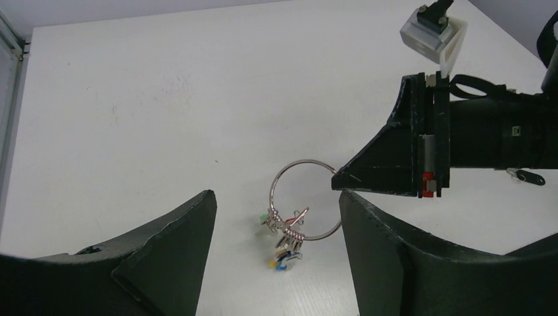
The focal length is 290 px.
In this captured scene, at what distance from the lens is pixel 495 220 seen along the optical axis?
442mm

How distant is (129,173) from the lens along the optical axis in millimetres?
435

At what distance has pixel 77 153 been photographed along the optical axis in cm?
44.6

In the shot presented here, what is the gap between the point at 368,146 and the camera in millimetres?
263

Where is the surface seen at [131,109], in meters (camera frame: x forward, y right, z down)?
(0.501, -0.266, -0.091)

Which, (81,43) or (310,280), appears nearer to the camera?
(310,280)

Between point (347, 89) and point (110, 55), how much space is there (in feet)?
1.580

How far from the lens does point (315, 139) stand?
49.7cm

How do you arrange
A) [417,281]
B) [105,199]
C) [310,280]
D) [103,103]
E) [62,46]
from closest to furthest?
[417,281] < [310,280] < [105,199] < [103,103] < [62,46]

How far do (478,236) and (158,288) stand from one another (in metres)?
0.484

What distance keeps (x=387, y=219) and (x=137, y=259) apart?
79mm

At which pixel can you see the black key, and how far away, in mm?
[527,176], 488 mm

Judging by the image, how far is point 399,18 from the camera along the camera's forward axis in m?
0.727

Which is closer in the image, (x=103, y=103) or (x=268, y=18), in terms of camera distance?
(x=103, y=103)

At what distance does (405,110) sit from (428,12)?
7.9 centimetres

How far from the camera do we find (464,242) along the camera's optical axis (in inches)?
16.45

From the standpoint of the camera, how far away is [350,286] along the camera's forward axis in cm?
37.3

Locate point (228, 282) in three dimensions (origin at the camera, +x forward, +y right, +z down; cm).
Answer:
(36.4, -7.0, 15.5)
